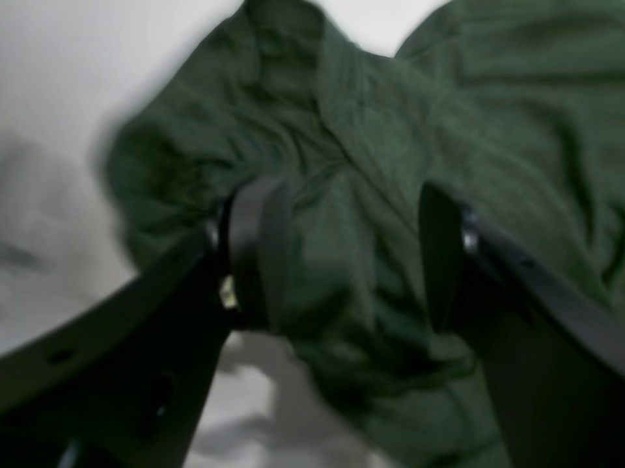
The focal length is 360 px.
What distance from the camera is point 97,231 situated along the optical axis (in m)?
0.30

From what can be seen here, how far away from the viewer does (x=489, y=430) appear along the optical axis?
23.3cm

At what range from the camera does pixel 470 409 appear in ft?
0.78

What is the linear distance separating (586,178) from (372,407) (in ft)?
0.71

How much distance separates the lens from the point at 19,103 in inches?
12.31

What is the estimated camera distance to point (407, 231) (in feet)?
0.80

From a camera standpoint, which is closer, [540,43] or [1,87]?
[540,43]

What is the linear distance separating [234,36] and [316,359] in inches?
9.79

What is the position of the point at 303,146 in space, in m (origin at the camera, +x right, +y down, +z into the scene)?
(-0.006, -0.063, 0.262)

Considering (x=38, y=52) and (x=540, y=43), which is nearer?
(x=540, y=43)

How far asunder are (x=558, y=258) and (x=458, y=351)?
0.301 feet

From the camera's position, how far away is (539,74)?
9.05 inches

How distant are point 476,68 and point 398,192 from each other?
0.10 meters

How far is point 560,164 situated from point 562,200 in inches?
0.96

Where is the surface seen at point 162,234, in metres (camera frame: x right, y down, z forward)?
(-0.110, 0.000, 0.277)

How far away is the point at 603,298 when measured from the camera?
215mm

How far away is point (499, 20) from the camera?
0.24 m

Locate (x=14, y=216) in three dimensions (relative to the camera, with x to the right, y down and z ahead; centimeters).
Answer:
(-23.8, -1.4, 31.1)

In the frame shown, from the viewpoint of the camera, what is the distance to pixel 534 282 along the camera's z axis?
0.214 feet

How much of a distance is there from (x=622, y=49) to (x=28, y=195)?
0.46m
